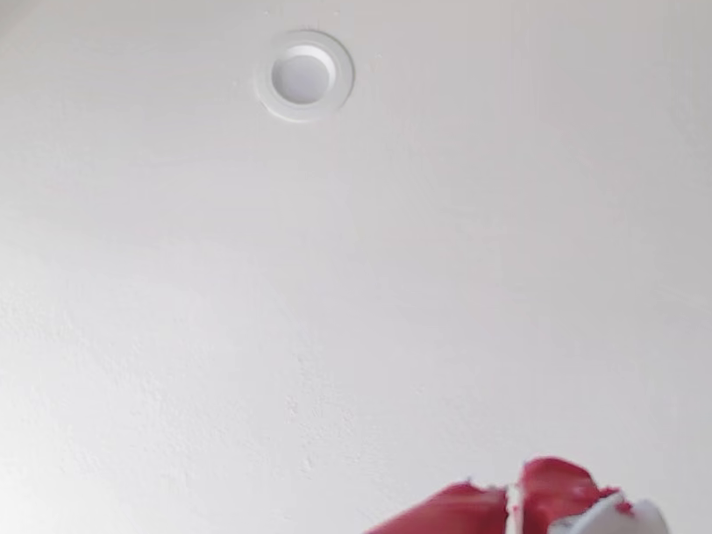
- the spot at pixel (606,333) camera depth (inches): 31.4
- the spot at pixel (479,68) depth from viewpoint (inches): 33.1
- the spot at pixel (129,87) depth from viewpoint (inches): 32.5
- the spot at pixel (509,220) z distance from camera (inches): 32.1
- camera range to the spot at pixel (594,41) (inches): 33.4
